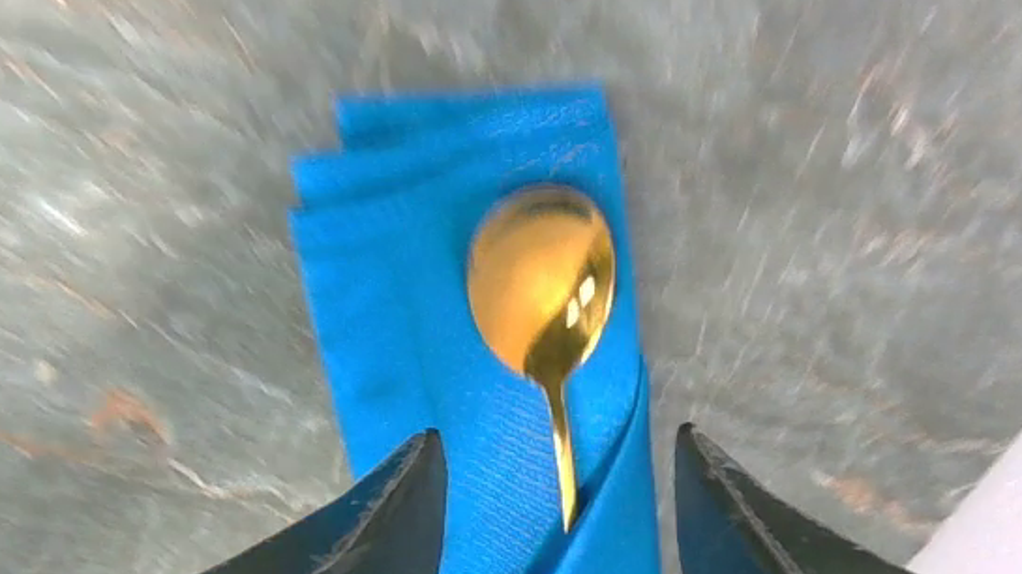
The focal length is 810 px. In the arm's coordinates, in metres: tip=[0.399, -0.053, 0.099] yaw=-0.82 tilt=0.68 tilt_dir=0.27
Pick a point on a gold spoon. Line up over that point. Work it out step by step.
Gold spoon: pixel (542, 289)
Spot straight below the gripper: (472, 353)
Offset right in the image: about 0.017 m
Offset up in the image: about 0.017 m
Image right, in the arm's axes = (cos(yaw), sin(yaw)) = (cos(-0.82), sin(-0.82)) = (0.682, -0.731)
Image up, in the arm's axes = (-sin(yaw), cos(yaw)) = (0.731, 0.682)
Move = offset right * image right + offset up * image up = 0.017 * (0.682, -0.731) + 0.017 * (0.731, 0.682) = (0.024, -0.001) m
Goal = tip + move = (0.399, -0.053) + (0.024, -0.001) = (0.423, -0.054) m
Distance to move = sqrt(0.024^2 + (-0.001)^2) = 0.024 m
Lined up to begin with (within 0.02 m)? 0.024 >= 0.02, so no
